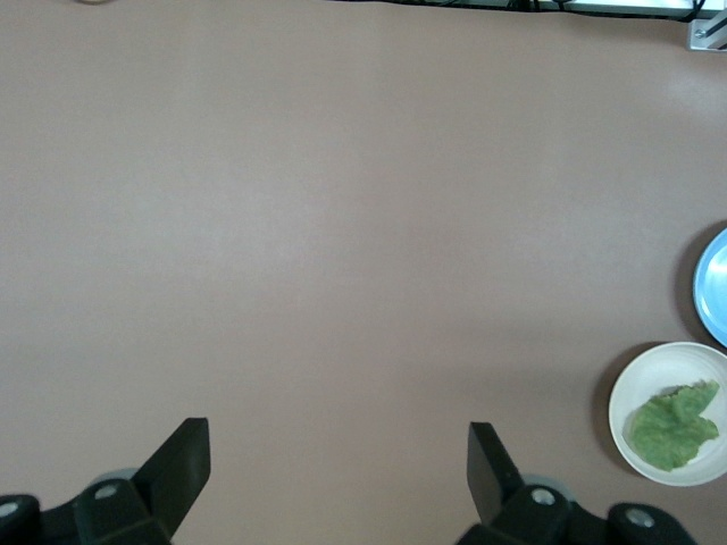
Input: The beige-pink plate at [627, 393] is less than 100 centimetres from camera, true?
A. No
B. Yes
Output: B
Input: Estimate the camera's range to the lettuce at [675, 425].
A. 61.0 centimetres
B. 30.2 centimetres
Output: A
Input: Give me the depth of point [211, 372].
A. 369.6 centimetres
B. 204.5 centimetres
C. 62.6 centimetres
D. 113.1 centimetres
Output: C
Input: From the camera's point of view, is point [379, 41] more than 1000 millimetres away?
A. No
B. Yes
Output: A
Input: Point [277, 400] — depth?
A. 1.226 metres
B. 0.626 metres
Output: B
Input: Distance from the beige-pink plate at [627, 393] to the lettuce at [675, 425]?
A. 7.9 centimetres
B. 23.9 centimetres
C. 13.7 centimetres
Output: A
